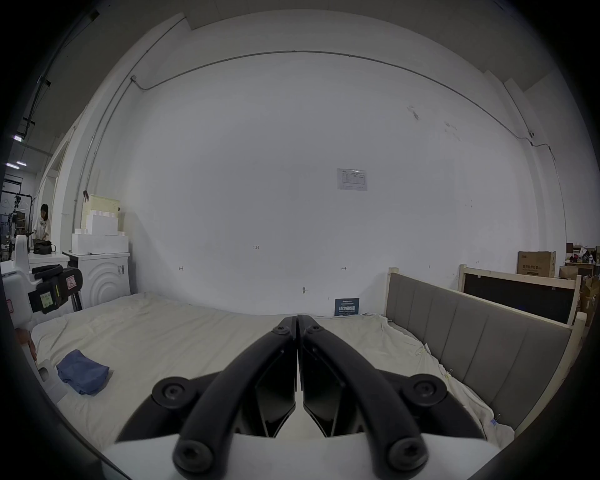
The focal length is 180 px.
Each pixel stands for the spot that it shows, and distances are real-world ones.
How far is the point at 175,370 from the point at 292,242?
3.217 ft

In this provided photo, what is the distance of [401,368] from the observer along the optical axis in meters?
0.488

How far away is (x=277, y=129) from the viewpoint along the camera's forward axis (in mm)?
1206

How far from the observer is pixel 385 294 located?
1.170m

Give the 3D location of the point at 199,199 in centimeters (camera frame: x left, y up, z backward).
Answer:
(77.4, 31.3, -119.8)

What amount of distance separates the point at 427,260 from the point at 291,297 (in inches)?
43.53

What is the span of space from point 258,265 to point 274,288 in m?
0.195

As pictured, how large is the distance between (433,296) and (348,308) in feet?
2.161

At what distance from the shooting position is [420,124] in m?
1.206

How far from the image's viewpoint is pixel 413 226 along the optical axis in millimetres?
1185

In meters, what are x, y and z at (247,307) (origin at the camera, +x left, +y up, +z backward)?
(0.372, -0.474, -1.173)

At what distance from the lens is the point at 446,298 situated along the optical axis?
0.518 meters

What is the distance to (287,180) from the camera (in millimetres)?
1199

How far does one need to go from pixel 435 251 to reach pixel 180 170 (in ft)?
7.265

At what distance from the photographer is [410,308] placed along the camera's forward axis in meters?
0.769

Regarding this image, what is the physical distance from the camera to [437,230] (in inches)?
46.45

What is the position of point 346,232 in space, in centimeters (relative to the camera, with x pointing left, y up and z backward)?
(-31.6, 5.3, -118.9)

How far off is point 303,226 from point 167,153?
143.9 centimetres
